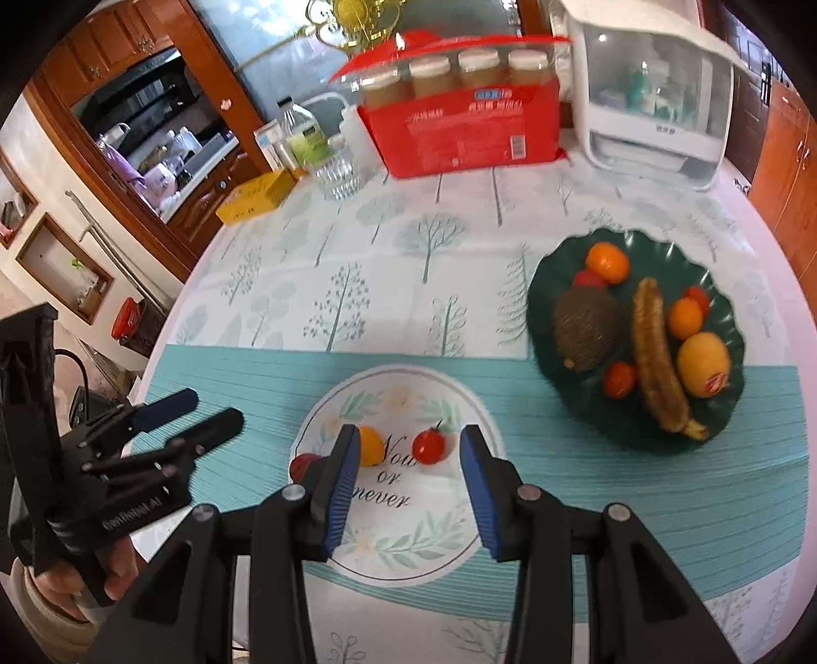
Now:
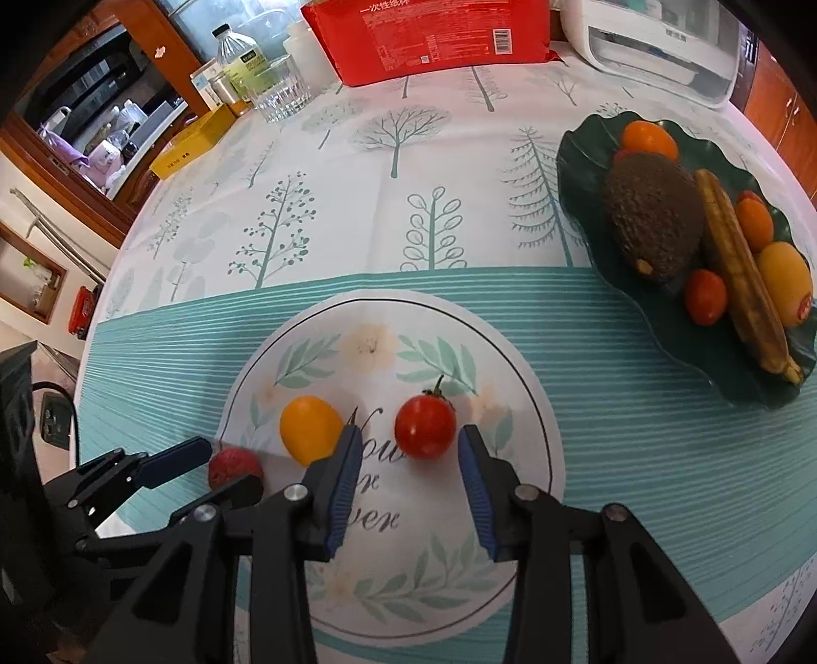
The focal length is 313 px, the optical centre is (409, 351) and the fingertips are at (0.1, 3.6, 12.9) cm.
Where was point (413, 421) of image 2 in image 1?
[422, 444]
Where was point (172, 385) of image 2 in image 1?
[252, 407]
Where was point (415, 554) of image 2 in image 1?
[416, 522]
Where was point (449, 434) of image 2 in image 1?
[441, 453]
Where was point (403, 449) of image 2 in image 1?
[416, 460]
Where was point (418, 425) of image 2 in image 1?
[425, 446]
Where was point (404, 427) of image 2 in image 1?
[417, 447]
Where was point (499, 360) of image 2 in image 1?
[476, 415]
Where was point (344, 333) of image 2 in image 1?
[386, 390]
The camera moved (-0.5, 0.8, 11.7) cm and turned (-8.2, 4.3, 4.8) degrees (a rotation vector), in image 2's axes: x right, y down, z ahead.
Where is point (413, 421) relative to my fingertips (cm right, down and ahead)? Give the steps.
Same point in image 1: (422, 444)
Lens distortion: too large to triangulate
Estimated depth ~ 12.8 cm
Right of the camera = (x - centre x) * depth / focal length = (413 - 409) * 12.8 / 313 = 0.2 cm
Down from the camera = (y - centre y) * depth / focal length = (421 - 351) * 12.8 / 313 = 2.9 cm
Offset = (right, down, depth) - fingertips = (0.2, 2.9, 12.8) - (0.1, 3.6, 12.9) = (0.1, -0.7, -0.1) cm
Is that point where the fingertips would close? yes
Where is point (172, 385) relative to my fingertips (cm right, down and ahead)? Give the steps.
Same point in image 1: (252, 407)
Lens distortion: too large to triangulate
Estimated depth ~ 20.4 cm
Right of the camera ~ -19.7 cm
Down from the camera ~ 2.8 cm
Offset = (right, down, depth) - fingertips = (-19.7, 2.8, 20.4) - (0.1, 3.6, 12.9) = (-19.8, -0.8, 7.5) cm
Is that point where the fingertips would close? no
